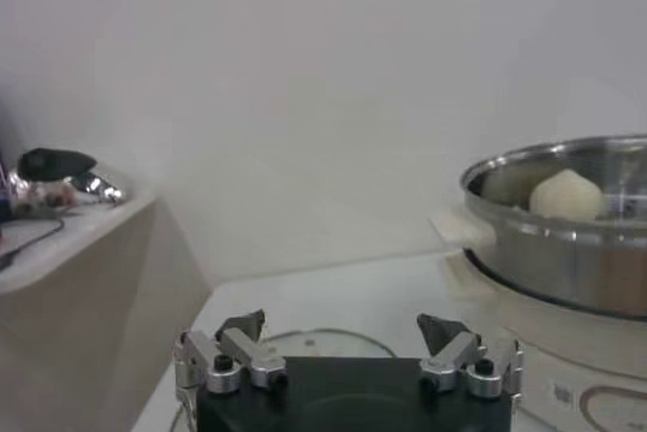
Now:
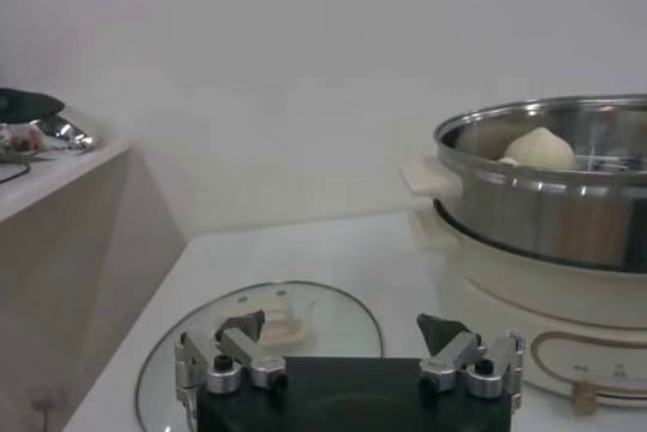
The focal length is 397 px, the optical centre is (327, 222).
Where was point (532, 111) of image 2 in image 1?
[557, 153]
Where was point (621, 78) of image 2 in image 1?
[640, 113]
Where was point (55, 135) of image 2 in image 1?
[86, 190]
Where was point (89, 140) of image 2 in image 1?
[118, 193]
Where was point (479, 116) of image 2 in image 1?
[503, 160]
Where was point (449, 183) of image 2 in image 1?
[480, 232]
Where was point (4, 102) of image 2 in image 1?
[41, 162]
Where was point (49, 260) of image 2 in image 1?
[77, 310]
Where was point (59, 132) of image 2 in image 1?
[89, 187]
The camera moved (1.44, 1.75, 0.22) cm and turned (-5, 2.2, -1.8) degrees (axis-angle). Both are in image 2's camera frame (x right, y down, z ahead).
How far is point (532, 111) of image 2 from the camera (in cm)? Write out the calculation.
Same point in image 1: (557, 153)
Lens distortion: small
Without the rotation = (557, 153) rotated by (5, -2.2, 1.8) degrees = (544, 126)
Parallax in y = 126 - 111 = 15 px
Pixels from centre = 126 - 222 = -96 px
Depth = (focal length * move down - pixels from centre * move ahead) / parallax = (397 * 1.75 - (-96) * 0.22) / 15 = (694.75 - (-21.12)) / 15 = 715.87 / 15 = 47.7 cm
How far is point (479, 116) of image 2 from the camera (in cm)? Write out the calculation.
Same point in image 1: (503, 160)
Lens distortion: small
Without the rotation = (503, 160) rotated by (5, -2.2, 1.8) degrees = (490, 131)
Parallax in y = 131 - 116 = 15 px
Pixels from centre = 131 - 222 = -91 px
Depth = (focal length * move down - pixels from centre * move ahead) / parallax = (397 * 1.75 - (-91) * 0.22) / 15 = (694.75 - (-20.02)) / 15 = 714.77 / 15 = 47.7 cm
